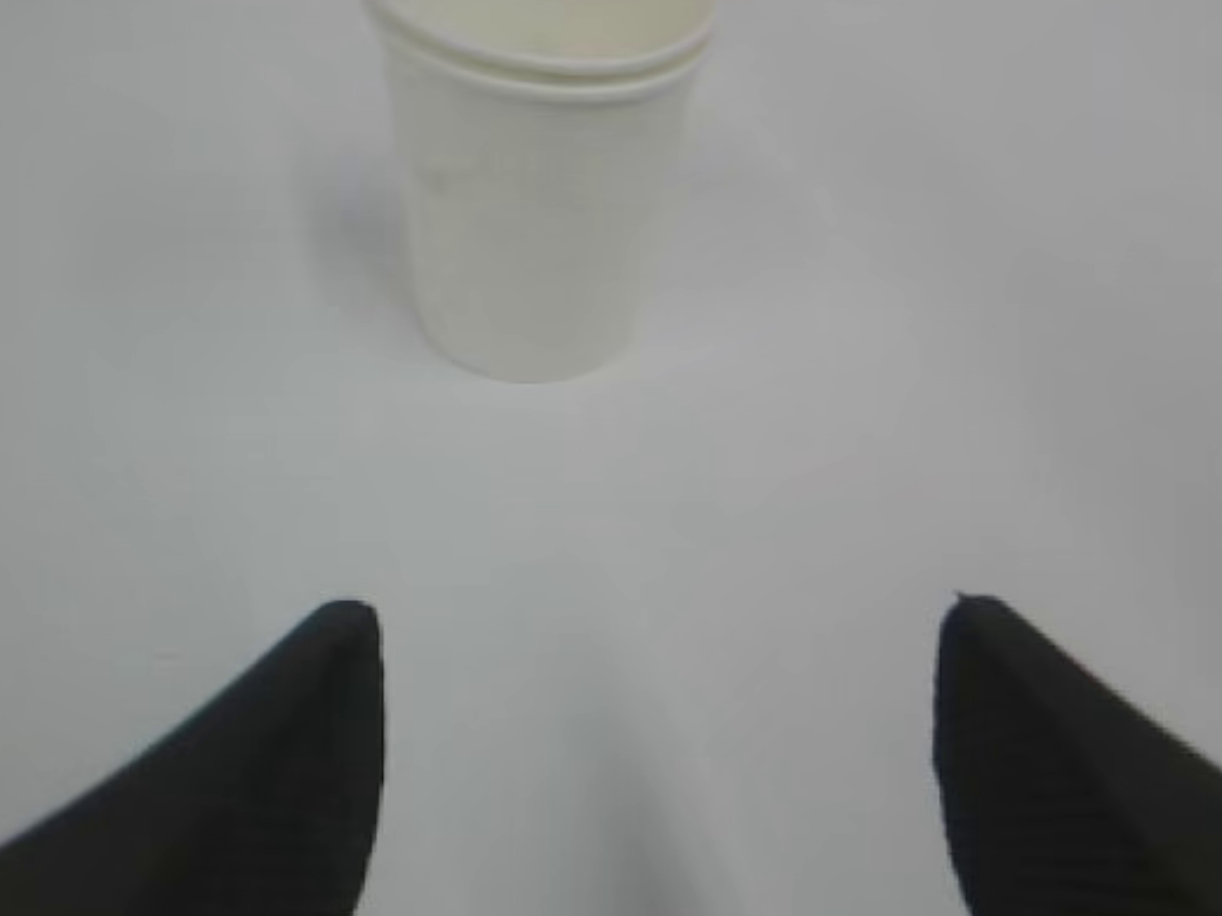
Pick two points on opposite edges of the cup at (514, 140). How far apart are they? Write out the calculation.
Actual size ≈ 5.8 cm
Endpoints: (396, 140), (679, 140)
Size in the image = 679 - 396 = 283 px
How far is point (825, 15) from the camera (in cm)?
43.4
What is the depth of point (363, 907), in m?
0.182
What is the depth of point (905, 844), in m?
0.199
